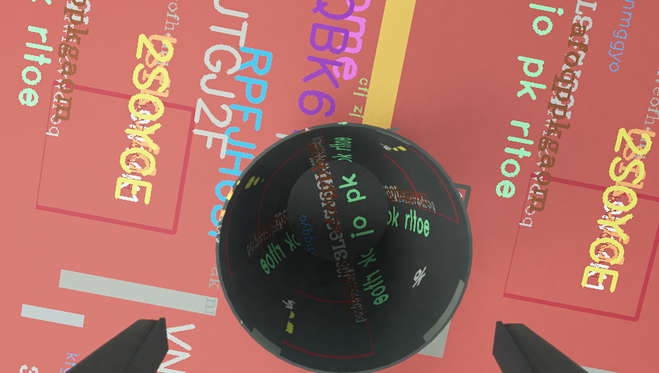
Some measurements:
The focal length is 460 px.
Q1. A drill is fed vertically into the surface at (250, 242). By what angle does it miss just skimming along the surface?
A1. 7°.

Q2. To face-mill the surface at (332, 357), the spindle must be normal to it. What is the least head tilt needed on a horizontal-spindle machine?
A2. 1°.

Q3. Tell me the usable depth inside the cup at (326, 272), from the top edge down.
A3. 10.7 cm.

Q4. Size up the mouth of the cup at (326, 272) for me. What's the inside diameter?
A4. 9.1 cm.

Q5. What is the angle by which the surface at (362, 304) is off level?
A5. 82°.

